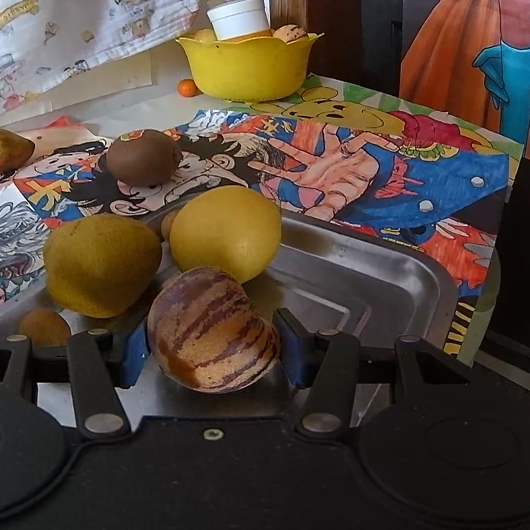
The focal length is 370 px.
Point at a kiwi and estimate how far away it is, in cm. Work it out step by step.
Location: (147, 157)
Endpoints: (105, 158), (181, 158)
Apparent size = 181 - 105 = 76 px
Actual size ≈ 6.7 cm
Depth = focal length × actual size / apparent size = 370 × 6.7 / 76 = 32.6 cm
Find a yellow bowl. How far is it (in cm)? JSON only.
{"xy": [257, 69], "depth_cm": 46.3}
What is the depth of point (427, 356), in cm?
8.1
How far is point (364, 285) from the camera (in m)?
0.197
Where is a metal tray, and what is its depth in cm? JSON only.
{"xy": [373, 289], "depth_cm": 19.2}
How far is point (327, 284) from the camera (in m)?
0.202
